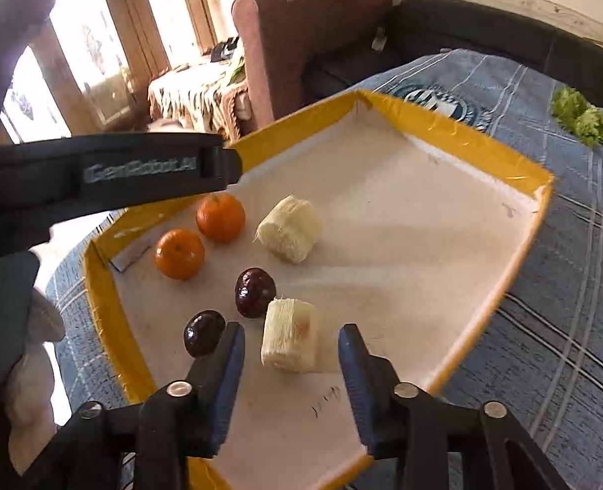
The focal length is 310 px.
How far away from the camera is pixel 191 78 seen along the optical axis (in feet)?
5.952

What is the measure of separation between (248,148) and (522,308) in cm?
25.6

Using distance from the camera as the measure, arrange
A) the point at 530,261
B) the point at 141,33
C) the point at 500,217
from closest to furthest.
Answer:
the point at 530,261
the point at 500,217
the point at 141,33

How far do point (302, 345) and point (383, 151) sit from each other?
21.7 centimetres

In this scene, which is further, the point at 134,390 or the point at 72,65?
the point at 72,65

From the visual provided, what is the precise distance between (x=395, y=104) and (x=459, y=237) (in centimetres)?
16.2

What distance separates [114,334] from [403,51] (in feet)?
5.546

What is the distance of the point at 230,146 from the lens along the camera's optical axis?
25.0cm

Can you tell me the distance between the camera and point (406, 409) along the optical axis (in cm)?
6.8

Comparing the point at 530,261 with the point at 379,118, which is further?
the point at 379,118

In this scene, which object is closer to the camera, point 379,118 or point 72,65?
point 379,118

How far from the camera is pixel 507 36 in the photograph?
0.913 meters

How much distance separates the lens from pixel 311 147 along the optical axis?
0.981ft

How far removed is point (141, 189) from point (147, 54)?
3.147 m

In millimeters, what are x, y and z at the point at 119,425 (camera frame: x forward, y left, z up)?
(57, 45, -45)

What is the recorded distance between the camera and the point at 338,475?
9.4 centimetres

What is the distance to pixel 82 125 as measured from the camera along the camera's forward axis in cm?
213.3

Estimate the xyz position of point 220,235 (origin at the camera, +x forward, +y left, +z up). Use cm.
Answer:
(21.9, 5.9, 0.7)

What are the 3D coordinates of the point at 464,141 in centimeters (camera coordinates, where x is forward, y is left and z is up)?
(24.7, -15.4, 9.7)

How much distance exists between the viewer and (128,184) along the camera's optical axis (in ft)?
0.213

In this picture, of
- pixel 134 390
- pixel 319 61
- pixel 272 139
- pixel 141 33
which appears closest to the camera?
pixel 134 390

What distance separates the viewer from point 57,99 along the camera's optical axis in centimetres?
182.2

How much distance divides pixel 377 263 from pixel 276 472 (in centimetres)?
14.4
